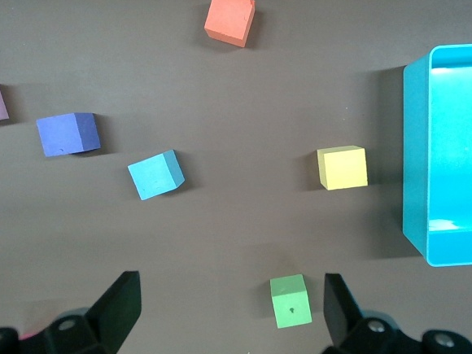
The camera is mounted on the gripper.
Horizontally, the gripper falls on this side of the block at (x=231, y=10) in the photo: right
Carrying the small sky-blue matte cube at (x=157, y=176) to the block at (x=231, y=10) means a horizontal move to the right in the frame.
Vertical direction in the photo, the small sky-blue matte cube at (x=157, y=176) to the block at (x=231, y=10): up.
